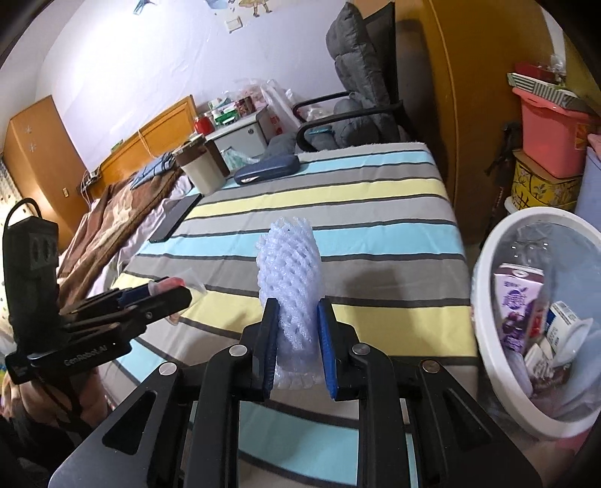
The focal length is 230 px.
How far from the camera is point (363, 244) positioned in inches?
9.43

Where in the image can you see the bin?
[488,338]

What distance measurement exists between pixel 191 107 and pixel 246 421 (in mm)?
1444

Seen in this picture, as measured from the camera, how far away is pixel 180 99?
3.621 ft

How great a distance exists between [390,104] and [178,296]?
1.887ft

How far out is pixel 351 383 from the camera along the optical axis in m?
0.065

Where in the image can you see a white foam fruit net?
(291,282)

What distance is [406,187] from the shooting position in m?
0.285

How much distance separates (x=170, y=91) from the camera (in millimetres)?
1062

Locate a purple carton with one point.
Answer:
(520, 304)

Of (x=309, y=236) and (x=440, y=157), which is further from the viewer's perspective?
(x=440, y=157)

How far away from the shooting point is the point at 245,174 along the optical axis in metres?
0.459

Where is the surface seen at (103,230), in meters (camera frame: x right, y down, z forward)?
(-1.142, -0.114, 1.026)

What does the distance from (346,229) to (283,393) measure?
7.48 inches

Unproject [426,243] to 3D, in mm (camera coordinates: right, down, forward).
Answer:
(134, -6, 208)

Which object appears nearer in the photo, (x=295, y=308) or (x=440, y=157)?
(x=295, y=308)

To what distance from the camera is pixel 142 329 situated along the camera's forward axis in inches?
4.86

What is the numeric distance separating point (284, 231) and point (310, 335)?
0.073 m

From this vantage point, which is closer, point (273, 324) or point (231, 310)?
point (273, 324)

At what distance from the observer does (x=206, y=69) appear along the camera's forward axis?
0.978 m
